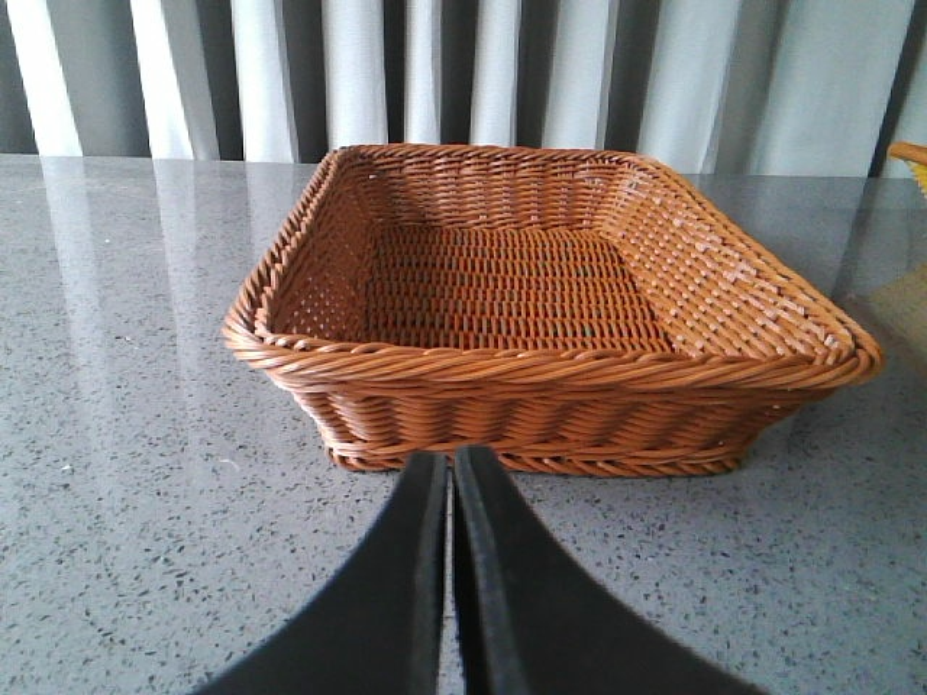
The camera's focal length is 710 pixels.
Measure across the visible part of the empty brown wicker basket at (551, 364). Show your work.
Real span ≈ 23.8 cm
Opposite edges: (235, 303), (849, 317)
Apparent span = √((849 - 235)² + (317 - 303)²) = 614 px
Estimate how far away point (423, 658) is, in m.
0.065
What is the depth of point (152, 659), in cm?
21.1
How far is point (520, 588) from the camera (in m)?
0.072
